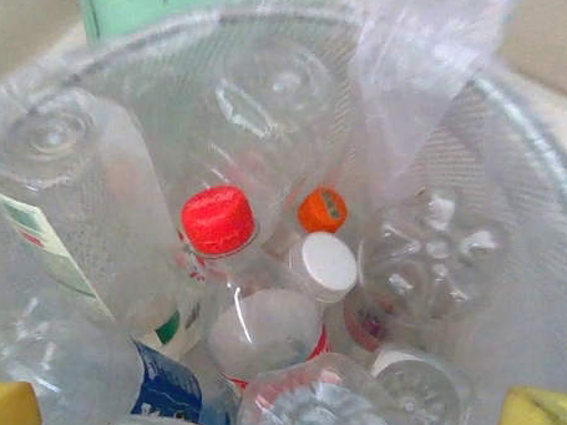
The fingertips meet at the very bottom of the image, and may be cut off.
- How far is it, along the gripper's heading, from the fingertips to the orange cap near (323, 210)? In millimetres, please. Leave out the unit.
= 155
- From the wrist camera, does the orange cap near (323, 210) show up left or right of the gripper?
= right
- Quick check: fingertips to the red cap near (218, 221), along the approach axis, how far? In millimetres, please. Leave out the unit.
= 115
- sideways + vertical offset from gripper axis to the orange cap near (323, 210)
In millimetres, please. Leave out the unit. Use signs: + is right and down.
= 27, 27
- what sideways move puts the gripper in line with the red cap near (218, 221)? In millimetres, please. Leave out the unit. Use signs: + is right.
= -21
